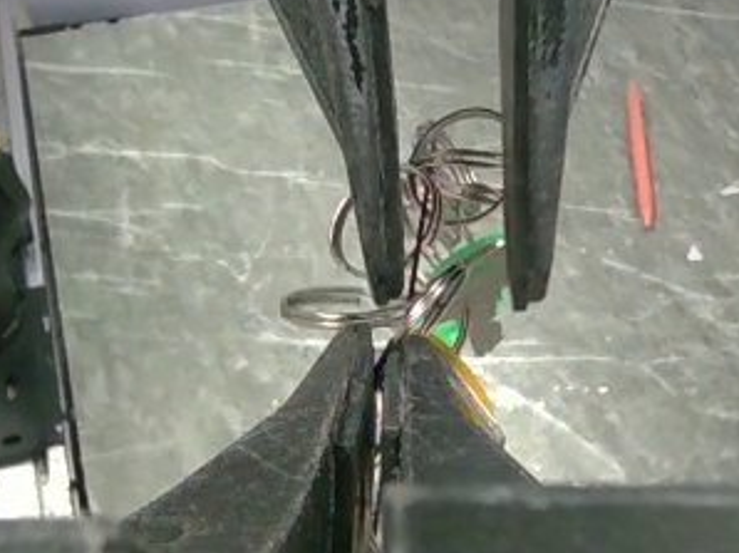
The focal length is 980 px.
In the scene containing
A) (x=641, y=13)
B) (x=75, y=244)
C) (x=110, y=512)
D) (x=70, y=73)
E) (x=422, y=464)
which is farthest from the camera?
(x=641, y=13)

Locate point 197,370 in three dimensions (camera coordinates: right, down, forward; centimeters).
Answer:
(-10.8, 5.9, 62.6)

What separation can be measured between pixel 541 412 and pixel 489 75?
29.3 cm

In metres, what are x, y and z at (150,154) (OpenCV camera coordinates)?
(-0.159, -0.089, 0.715)

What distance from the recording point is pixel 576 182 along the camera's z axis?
72.2cm

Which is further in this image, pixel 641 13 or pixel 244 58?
pixel 641 13

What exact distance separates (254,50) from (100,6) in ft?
0.49

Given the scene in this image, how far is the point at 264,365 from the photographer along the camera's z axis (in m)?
0.63

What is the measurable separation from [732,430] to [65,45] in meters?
0.57

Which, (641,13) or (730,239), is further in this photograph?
(641,13)

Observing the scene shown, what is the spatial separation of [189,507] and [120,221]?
0.62m

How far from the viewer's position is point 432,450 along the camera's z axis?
96 mm

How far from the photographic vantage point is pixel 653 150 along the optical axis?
74.4 cm

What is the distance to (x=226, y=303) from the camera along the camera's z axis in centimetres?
65.3

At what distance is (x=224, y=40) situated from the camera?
78.0 centimetres

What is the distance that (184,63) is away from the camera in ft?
2.51

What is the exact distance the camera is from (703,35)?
816 millimetres

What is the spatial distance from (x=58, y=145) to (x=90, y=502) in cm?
27.2

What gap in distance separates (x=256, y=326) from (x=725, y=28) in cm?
49.0

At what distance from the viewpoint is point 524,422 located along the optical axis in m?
0.62

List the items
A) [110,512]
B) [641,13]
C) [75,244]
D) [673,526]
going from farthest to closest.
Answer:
[641,13], [75,244], [110,512], [673,526]

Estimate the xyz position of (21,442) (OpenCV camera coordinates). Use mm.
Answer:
(-203, 96, 585)

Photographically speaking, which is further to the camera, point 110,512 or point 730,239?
point 730,239
